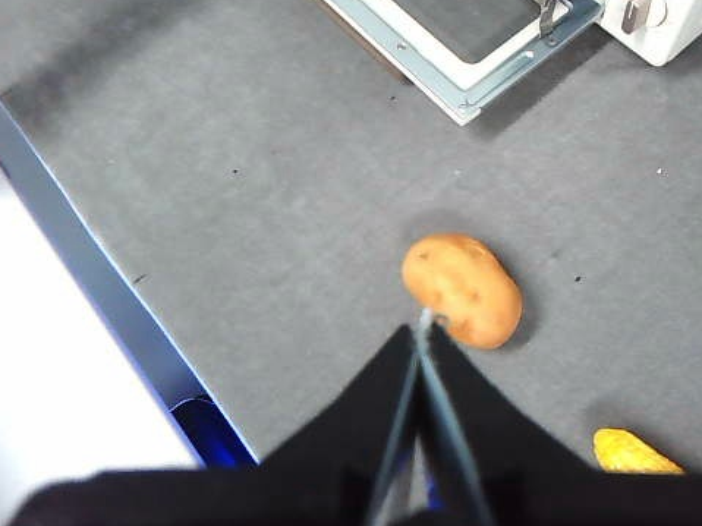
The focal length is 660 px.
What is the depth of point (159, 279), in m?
0.497
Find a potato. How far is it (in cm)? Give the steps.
Pixel: (450, 273)
Edge pixels: (419, 240), (511, 335)
Apparent size = √((511 − 419)² + (335 − 240)²) = 132 px
Real size ≈ 9.0 cm
Distance from the camera = focal length × real size / apparent size = 660 × 9.0 / 132 = 45.0 cm
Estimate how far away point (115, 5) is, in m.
0.606
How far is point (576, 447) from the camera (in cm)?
44.5
